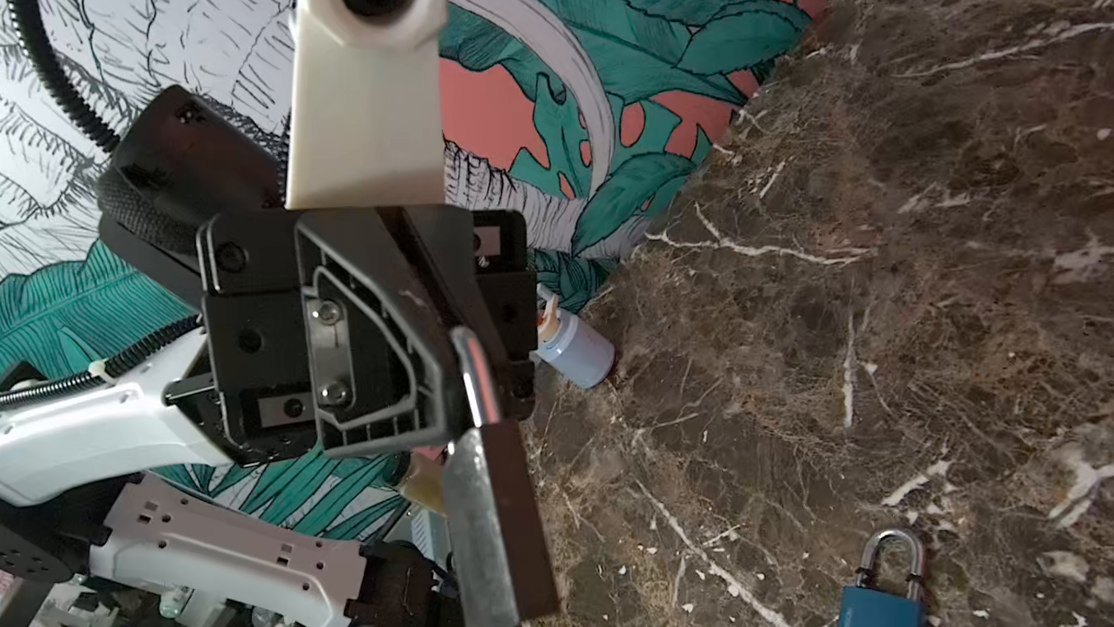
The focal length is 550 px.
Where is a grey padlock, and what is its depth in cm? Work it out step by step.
Position in the image: (488, 491)
Edges: (455, 327), (515, 626)
Span in pixels = √((515 - 455)² + (626 - 327)²) = 305 px
Real span ≈ 4.7 cm
Distance from the camera = focal length × real span / span in pixels = 550 × 4.7 / 305 = 8.5 cm
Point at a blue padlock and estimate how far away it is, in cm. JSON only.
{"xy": [878, 621], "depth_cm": 28.7}
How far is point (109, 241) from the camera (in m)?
0.233
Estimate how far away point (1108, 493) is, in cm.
25.2
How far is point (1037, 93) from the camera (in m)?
0.370
